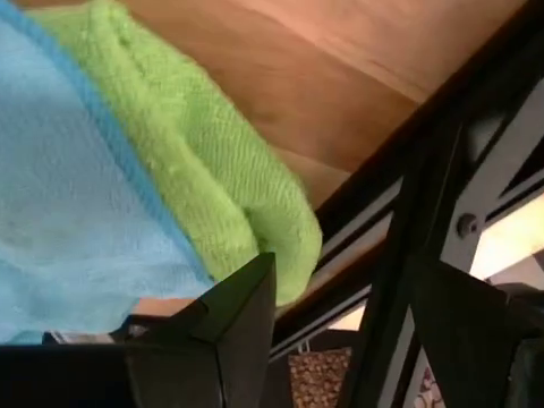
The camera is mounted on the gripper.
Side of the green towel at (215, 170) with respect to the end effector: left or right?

My answer: left.

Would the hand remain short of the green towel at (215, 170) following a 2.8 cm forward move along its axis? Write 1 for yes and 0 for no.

0

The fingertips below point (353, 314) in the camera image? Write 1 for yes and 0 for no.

0.

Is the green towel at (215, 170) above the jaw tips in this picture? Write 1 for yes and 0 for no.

1.

